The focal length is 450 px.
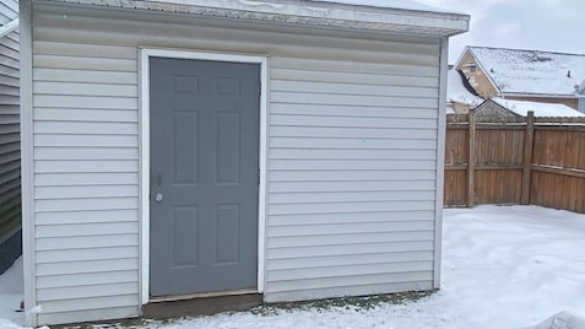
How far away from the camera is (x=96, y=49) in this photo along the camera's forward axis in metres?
3.31

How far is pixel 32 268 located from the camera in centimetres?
335

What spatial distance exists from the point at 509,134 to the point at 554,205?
135 centimetres

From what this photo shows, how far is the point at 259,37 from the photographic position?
143 inches

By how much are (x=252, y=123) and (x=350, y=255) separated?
1.47 meters

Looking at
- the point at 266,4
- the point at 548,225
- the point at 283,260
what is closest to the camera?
the point at 266,4

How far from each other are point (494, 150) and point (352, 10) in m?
5.12

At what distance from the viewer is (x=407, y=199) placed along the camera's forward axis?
13.6 feet

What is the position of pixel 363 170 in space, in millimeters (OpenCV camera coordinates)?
(640, 48, 4021)

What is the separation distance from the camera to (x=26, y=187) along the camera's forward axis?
3268 mm

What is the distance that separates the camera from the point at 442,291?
4211mm

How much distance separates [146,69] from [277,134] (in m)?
1.14

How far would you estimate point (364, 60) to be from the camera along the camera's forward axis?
3.91 m

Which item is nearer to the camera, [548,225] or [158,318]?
[158,318]

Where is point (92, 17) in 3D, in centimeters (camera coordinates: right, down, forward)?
(-144, -106, 328)

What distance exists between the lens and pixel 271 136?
12.3ft

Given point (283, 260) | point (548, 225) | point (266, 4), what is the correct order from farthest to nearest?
1. point (548, 225)
2. point (283, 260)
3. point (266, 4)

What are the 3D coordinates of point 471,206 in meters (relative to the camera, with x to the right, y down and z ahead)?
(2.99, 0.70, 7.45)

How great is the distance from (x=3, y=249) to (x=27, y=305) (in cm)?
153

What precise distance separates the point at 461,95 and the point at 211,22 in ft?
63.6

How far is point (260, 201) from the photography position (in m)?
3.78

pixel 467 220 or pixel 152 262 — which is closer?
pixel 152 262

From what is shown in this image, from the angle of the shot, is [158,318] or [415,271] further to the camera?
[415,271]
